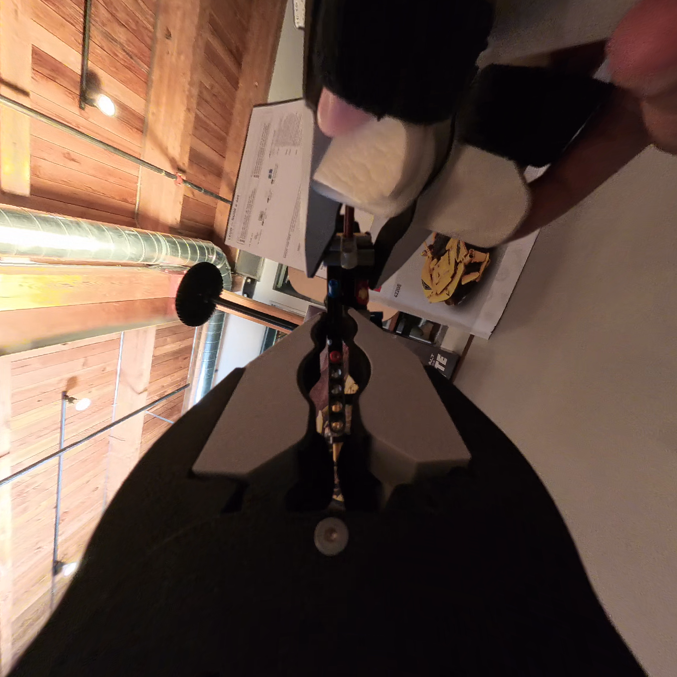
Q: The point at <72, 90>: less than 60in from camera? Format: JSON
A: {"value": false}
Q: Is the point at <311, 386> farther from the camera than the point at <129, 618>, or is it the other way around? Format: JSON
A: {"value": "point at <311, 386>"}
Q: If I drew a straight line from the point at <182, 418> to the point at <129, 618>, how long would it be? In inches, please. Format: JSON
A: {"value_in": 1.6}
Q: Is the point at <86, 476> set back farther from the camera than the point at <657, 313>? Format: JSON
A: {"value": true}
Q: What's the 3D distance the point at <86, 476> to the point at <311, 386>? In inches, please. Format: JSON
A: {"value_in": 185.0}
Q: Is the point at <182, 418> more distant from the camera than 1.7in? Format: JSON
A: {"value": true}
Q: Depth estimate for the point at <597, 81>, please. In inches, please. Format: JSON
A: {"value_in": 3.2}
